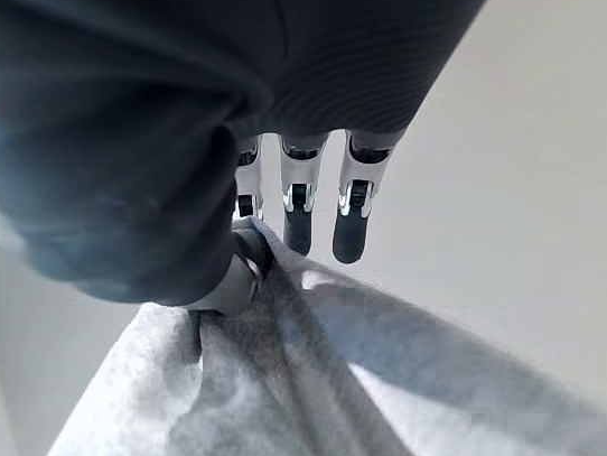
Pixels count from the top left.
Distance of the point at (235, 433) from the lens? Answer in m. 0.091
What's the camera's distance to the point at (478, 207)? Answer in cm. 62.7
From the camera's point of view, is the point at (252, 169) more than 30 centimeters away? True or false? false
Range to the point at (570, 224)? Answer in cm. 57.9
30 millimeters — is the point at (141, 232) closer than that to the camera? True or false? false
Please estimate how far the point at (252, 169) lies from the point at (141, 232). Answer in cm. 7.8
